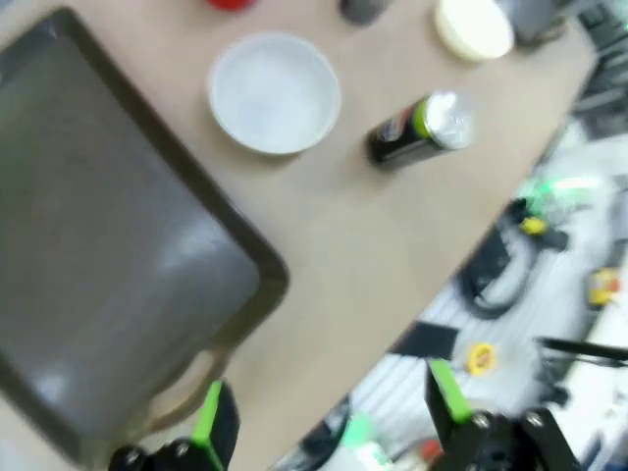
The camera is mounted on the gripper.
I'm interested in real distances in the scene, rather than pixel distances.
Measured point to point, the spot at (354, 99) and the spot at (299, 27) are ninety millimetres apart.
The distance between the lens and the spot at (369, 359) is three hundred forty-eight millimetres.
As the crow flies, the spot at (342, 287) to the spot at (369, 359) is eighty-four millimetres.
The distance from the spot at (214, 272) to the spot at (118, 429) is one hundred seventy-eight millimetres.
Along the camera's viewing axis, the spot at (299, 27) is three hundred millimetres out.
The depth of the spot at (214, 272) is two hundred ninety-eight millimetres.
